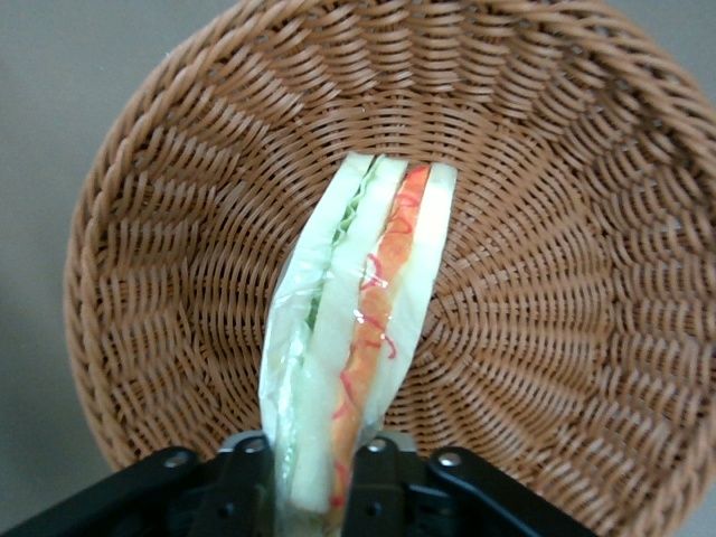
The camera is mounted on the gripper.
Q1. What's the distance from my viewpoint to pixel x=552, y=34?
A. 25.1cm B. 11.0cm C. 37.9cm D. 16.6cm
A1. D

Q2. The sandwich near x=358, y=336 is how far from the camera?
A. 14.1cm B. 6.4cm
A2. A

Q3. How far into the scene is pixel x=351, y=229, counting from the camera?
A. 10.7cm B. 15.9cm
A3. B

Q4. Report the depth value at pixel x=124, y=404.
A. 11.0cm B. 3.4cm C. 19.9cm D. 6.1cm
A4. C

